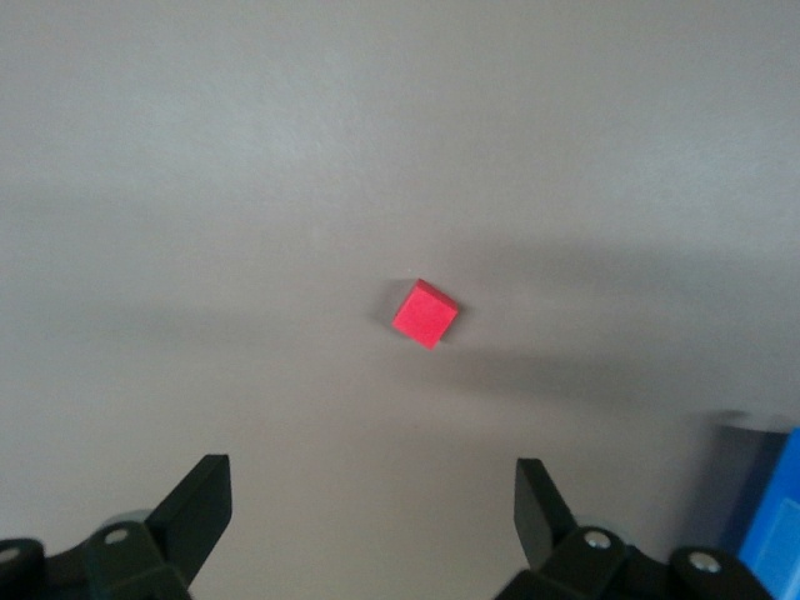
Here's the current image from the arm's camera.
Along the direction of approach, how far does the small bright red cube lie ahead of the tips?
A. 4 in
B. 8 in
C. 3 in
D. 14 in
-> B
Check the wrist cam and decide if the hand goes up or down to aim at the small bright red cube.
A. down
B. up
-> B
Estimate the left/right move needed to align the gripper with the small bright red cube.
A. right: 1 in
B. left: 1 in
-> A
